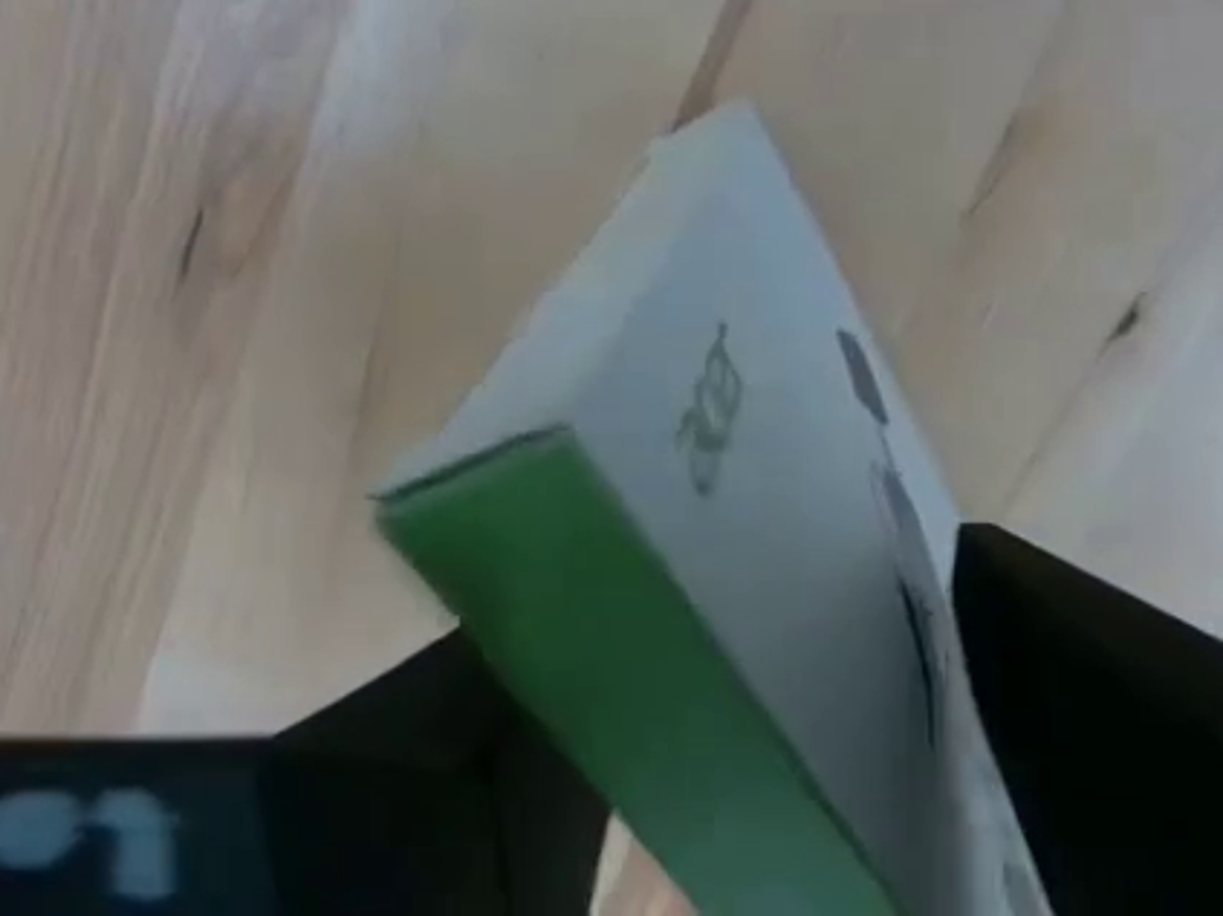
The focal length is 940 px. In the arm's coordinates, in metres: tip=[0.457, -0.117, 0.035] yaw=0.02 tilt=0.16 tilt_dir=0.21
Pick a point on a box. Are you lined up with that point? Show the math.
Box: at (709, 694)
Going straight down, the gripper lands at: (807, 567)
Offset right in the image: about -0.018 m
Offset up in the image: about 0.015 m, ignoring height (the point only appears below the landing spot because of the viewpoint)
Image right, in the arm's axes = (cos(yaw), sin(yaw)) = (cos(0.02), sin(0.02)) = (1.000, 0.020)
Image up, in the arm's axes = (-sin(yaw), cos(yaw)) = (-0.020, 1.000)
Move = offset right * image right + offset up * image up = -0.018 * (1.000, 0.020) + 0.015 * (-0.020, 1.000) = (-0.018, 0.015) m
Goal = tip + move = (0.457, -0.117) + (-0.018, 0.015) = (0.439, -0.102) m
Distance to move = sqrt((-0.018)^2 + 0.015^2) = 0.023 m
Lined up (within 0.02 m)? 0.023 >= 0.02, so no
